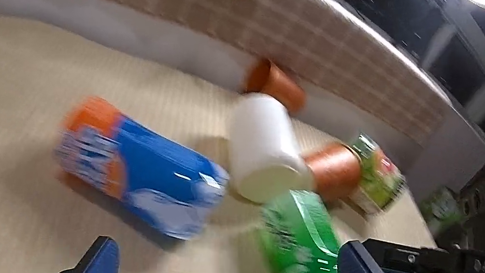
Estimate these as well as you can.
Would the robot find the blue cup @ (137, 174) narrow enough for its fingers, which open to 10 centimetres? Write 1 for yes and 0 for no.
1
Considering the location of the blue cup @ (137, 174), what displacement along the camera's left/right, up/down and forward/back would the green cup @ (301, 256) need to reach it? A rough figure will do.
Left 12 centimetres, up 7 centimetres and back 3 centimetres
